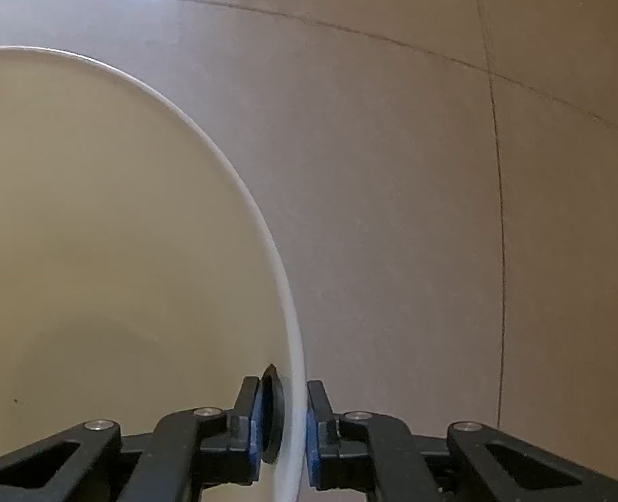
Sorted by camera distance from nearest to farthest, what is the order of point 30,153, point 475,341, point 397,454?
1. point 397,454
2. point 30,153
3. point 475,341

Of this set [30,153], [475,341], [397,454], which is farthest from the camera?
[475,341]

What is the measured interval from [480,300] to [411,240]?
0.306 ft

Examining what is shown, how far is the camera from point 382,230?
0.455 meters

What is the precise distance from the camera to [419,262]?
0.453m

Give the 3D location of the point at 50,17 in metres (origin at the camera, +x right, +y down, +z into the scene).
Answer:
(-0.304, -0.282, 0.459)

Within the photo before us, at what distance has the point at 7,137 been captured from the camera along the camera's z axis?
0.535 ft

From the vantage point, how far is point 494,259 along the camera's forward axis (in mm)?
475

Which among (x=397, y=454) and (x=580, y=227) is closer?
(x=397, y=454)

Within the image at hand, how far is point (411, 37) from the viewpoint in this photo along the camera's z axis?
0.563 metres

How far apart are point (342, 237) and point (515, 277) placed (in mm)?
195

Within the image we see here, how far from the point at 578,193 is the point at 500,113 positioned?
0.474ft

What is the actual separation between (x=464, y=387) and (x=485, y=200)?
0.205 m

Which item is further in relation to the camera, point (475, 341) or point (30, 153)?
point (475, 341)

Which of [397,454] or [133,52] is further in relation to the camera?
[133,52]

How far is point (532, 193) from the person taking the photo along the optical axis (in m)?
0.520

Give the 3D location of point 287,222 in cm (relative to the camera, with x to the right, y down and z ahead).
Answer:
(-1.9, -2.6, 43.5)

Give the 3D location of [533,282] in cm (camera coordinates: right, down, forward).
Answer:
(24.3, 3.2, 47.8)

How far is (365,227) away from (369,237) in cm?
1.1

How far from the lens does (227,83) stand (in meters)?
0.475

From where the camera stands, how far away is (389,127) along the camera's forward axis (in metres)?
0.501

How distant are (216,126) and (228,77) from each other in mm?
66

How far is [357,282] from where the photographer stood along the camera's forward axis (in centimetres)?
43.0
